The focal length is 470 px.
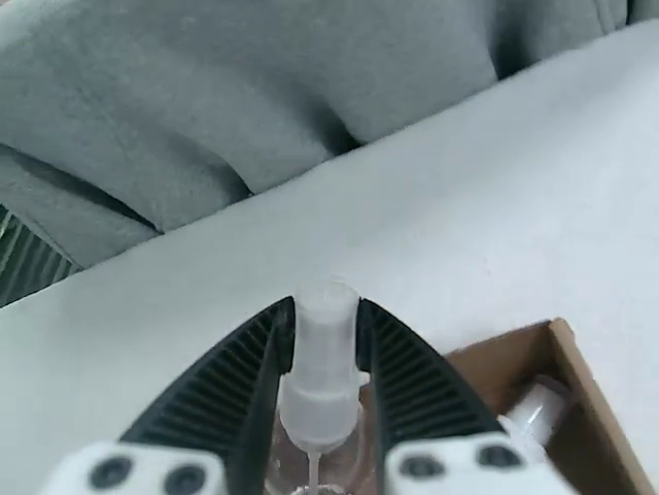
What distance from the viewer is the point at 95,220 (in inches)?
15.69

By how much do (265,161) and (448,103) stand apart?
13.7cm

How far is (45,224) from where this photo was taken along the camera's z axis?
38.9 centimetres

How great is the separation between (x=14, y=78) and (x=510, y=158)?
0.289 metres

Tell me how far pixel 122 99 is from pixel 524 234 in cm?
24.9

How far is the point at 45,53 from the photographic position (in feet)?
0.851

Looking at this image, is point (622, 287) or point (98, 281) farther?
point (98, 281)

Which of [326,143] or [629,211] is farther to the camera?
[326,143]

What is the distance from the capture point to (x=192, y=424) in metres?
0.085

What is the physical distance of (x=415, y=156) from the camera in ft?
0.978

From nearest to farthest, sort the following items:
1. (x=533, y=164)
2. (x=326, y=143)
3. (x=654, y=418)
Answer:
1. (x=654, y=418)
2. (x=533, y=164)
3. (x=326, y=143)

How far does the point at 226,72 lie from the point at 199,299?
160mm

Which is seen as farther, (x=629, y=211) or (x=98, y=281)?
(x=98, y=281)

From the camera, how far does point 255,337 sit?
11.5 centimetres

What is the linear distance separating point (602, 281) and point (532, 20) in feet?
0.579

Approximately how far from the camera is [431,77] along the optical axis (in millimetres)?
310

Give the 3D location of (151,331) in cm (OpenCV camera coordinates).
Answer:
(-13.0, 6.6, 35.6)

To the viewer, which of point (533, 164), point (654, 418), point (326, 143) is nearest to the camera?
point (654, 418)

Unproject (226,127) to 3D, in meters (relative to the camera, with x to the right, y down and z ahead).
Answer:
(-0.067, -0.080, 0.321)

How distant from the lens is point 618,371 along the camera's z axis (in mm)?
196

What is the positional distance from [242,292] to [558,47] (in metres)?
0.255

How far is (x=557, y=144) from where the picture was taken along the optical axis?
252 mm

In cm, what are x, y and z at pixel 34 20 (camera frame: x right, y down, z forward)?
(-14.9, -11.5, 24.1)
